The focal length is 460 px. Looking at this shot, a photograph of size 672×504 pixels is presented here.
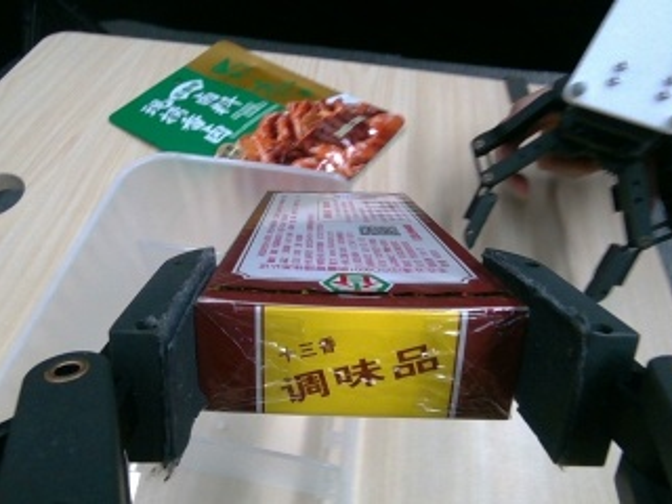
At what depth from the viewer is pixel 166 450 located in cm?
7.1

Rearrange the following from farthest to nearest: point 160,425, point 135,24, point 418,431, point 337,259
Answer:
1. point 135,24
2. point 418,431
3. point 337,259
4. point 160,425

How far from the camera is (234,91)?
0.43 m

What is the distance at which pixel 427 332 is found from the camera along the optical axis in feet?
0.26

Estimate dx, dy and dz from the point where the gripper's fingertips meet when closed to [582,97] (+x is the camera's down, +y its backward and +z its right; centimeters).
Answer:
(-8.2, -11.1, 11.6)

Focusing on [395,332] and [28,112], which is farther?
[28,112]

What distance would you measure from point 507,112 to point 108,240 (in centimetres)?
38.4

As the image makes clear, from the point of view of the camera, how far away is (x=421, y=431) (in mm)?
263

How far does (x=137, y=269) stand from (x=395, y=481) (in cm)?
18.9

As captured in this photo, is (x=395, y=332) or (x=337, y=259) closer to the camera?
(x=395, y=332)

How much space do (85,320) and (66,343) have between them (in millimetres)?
16

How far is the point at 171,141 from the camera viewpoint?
0.38 meters

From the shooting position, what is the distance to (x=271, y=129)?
1.288 ft

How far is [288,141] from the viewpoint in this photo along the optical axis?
38.4 cm

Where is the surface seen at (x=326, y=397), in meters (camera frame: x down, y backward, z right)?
(0.027, -0.083, -0.002)

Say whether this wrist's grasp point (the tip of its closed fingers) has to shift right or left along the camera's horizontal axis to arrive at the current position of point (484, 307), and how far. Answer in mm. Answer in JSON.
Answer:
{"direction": "right", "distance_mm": 23}

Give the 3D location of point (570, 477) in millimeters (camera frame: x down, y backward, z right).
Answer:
(124, -255, 128)

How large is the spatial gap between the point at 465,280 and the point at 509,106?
0.42 metres

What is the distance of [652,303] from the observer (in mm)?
331

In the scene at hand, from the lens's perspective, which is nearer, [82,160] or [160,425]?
[160,425]

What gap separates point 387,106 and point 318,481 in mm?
345

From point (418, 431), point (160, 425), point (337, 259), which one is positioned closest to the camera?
point (160, 425)

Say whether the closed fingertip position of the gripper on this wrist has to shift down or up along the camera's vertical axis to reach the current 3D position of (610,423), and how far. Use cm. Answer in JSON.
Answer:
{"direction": "down", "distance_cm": 1.9}

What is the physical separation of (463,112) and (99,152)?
1.101 ft

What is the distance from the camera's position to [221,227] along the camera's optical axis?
0.28 m

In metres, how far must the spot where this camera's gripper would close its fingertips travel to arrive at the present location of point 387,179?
0.28

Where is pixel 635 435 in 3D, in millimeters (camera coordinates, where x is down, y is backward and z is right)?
(27, -69, 44)
